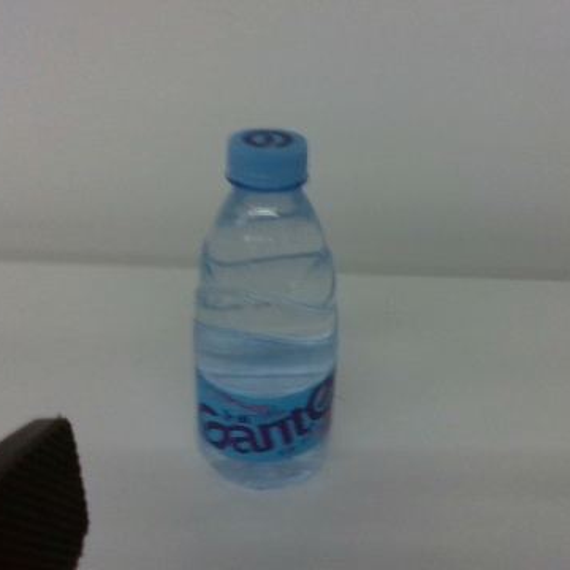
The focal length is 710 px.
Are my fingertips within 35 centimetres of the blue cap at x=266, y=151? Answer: Yes.
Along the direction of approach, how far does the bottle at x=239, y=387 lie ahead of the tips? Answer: Around 6.3 inches to go.
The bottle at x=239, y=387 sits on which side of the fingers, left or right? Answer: left
